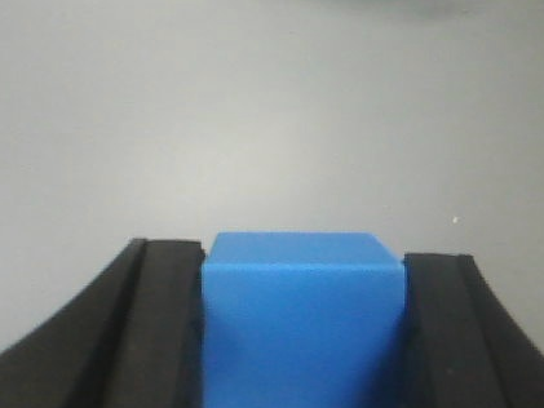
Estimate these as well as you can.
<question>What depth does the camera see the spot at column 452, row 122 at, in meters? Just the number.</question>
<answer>1.4</answer>
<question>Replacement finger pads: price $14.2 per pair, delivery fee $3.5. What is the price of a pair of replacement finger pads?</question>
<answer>A pair of replacement finger pads costs $14.2.</answer>
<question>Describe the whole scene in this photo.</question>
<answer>Two dark gripper fingers come in from the bottom of the view with a bright blue block between them. Behind them is a mostly bare, plain grey surface with a tiny white speck on the right. A blurry darker patch shows at the top edge.</answer>
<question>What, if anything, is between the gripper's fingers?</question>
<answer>A blue block is between the gripper's two dark fingers.</answer>
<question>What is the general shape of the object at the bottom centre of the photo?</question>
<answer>Boxy, like a rectangular block</answer>
